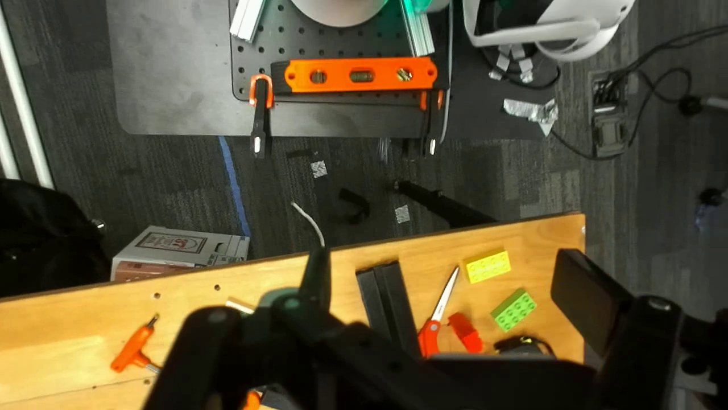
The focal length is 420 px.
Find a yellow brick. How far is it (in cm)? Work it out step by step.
Location: (489, 265)
Endpoints: (467, 272), (508, 258)
Apparent span = √((508 − 467)² + (272 − 258)²) = 43 px
Physical span ≈ 6.6 cm
Depth = focal length × physical span / apparent span = 420 × 6.6 / 43 = 64.5 cm
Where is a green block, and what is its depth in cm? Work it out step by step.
Location: (516, 306)
Endpoints: (497, 323), (529, 296)
Apparent span = √((529 − 497)² + (323 − 296)²) = 42 px
Physical span ≈ 6.4 cm
Depth = focal length × physical span / apparent span = 420 × 6.4 / 42 = 64.0 cm
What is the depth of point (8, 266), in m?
1.111
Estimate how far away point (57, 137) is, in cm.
131.9
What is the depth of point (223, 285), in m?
0.581
